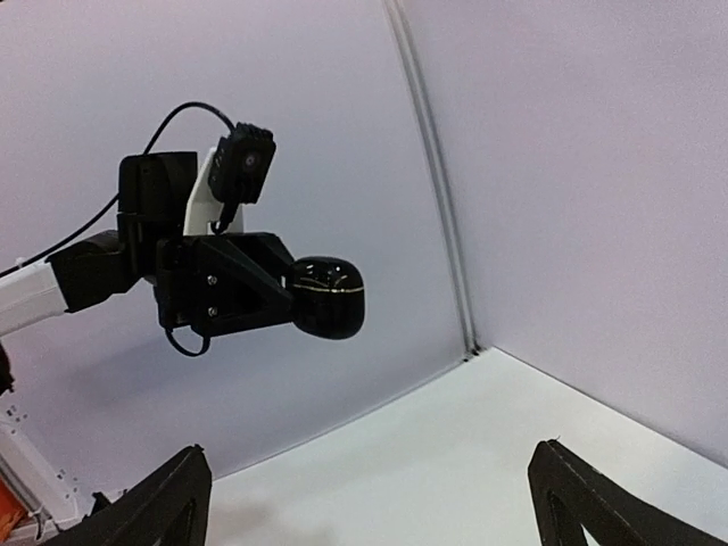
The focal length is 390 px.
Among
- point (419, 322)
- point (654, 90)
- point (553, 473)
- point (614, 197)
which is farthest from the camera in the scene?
point (419, 322)

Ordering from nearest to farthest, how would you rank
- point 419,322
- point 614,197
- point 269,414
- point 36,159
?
point 614,197, point 36,159, point 269,414, point 419,322

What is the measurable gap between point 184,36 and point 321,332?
584 millimetres

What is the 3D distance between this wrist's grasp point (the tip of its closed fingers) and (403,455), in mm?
538

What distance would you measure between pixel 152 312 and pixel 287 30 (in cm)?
52.6

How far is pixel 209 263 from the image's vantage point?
8.81 inches

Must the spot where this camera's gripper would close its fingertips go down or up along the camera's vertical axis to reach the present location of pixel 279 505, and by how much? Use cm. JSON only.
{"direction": "down", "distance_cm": 31.1}

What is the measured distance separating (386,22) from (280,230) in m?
0.45

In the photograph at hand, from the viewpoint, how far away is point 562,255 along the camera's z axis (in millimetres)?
532

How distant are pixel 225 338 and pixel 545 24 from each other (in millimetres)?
681

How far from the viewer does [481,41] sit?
1.656ft

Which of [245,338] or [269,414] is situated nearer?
[245,338]

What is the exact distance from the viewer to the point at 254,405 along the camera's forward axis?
2.199ft

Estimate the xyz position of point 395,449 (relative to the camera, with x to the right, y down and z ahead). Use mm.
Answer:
(48, 289, 586)

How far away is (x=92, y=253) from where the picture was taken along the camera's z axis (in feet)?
0.91

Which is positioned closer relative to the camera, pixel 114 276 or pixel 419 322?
pixel 114 276

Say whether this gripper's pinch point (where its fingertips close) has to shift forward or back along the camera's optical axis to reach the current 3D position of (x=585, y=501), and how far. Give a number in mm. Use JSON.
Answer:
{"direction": "back", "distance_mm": 27}

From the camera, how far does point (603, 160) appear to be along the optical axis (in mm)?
408

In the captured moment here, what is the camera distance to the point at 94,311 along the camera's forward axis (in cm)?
52.6

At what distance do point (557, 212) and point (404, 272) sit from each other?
1.067 ft

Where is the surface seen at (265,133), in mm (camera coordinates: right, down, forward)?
(-67, -92, 242)

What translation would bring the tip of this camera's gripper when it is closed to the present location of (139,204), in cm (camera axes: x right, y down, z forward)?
(-18.9, -10.9, 18.8)

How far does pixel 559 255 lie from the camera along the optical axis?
539 mm

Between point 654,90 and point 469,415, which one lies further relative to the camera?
point 469,415

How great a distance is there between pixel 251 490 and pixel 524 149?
2.282 feet

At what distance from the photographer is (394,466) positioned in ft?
1.81

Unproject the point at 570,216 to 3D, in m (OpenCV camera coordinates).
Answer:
(0.289, -0.078, 0.493)
